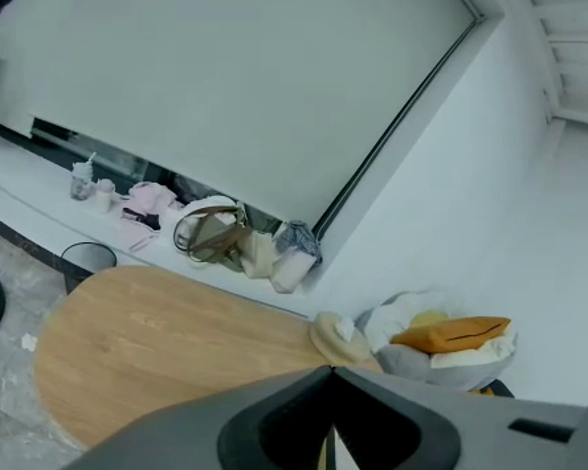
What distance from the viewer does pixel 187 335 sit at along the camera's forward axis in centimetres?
41.4

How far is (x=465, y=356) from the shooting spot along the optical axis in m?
0.49

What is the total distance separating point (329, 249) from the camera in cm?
100.0

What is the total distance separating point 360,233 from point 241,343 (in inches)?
26.55

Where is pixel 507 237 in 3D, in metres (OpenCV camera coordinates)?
(1.449, -0.051, 0.922)

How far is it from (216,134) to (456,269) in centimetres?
166.0

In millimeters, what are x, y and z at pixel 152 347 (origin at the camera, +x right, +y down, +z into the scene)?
(-304, 218, 340)

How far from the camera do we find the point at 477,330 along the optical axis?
581 mm

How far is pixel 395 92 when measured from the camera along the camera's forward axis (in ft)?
2.92

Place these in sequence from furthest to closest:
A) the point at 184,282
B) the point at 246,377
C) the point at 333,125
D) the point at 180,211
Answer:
1. the point at 333,125
2. the point at 180,211
3. the point at 184,282
4. the point at 246,377

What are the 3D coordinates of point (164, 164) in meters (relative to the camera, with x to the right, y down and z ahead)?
(-0.606, -0.341, 0.880)

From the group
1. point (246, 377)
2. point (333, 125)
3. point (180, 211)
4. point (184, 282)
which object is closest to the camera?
point (246, 377)

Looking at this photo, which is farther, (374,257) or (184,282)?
(374,257)

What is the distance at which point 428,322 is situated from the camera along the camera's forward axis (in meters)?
0.92

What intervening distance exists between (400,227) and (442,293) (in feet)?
2.14

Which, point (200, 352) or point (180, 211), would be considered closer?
point (200, 352)

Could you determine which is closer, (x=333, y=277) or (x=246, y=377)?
(x=246, y=377)

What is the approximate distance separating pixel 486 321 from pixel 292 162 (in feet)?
4.03

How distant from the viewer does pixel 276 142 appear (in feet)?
3.08

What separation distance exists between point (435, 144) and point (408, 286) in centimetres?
82.8

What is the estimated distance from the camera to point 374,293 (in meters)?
1.05

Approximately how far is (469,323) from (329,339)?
0.69m

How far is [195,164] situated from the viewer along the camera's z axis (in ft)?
3.00
